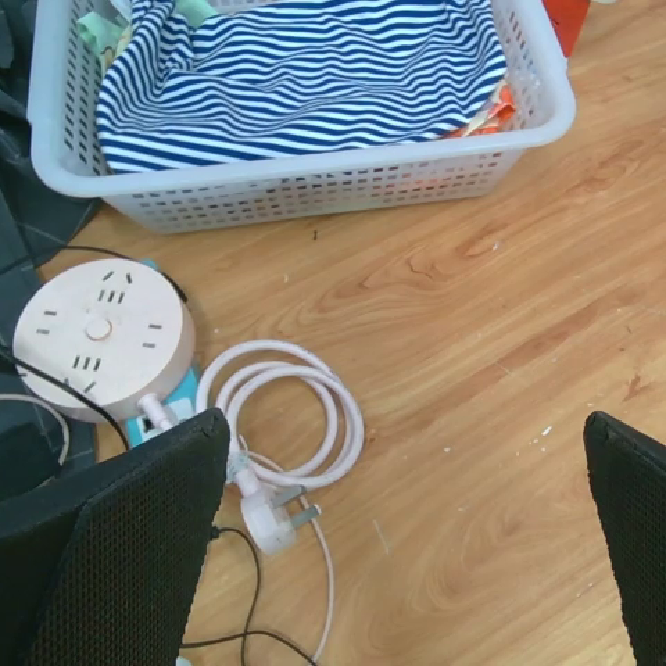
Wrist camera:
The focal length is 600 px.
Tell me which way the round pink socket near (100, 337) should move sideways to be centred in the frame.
right
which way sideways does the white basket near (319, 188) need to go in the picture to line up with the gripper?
right
